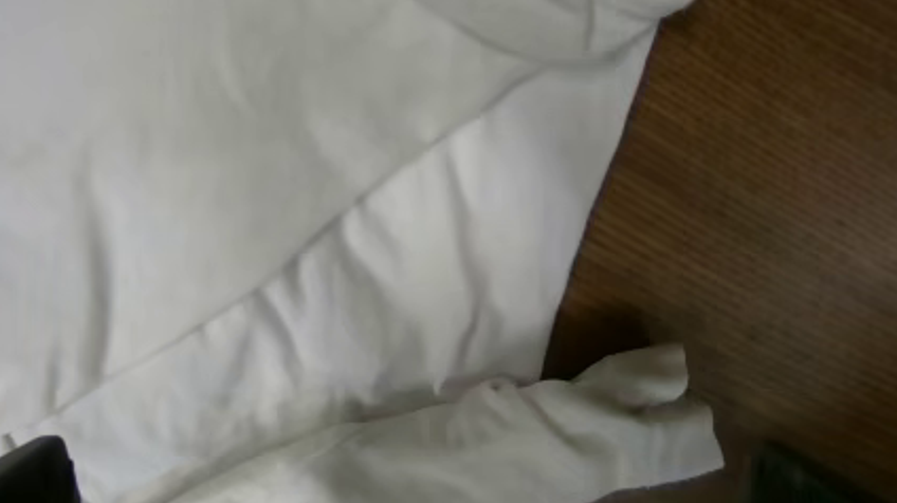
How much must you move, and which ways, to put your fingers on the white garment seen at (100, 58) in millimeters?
Left: 68 mm, up: 40 mm, forward: 81 mm
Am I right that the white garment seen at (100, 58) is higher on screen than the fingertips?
Yes
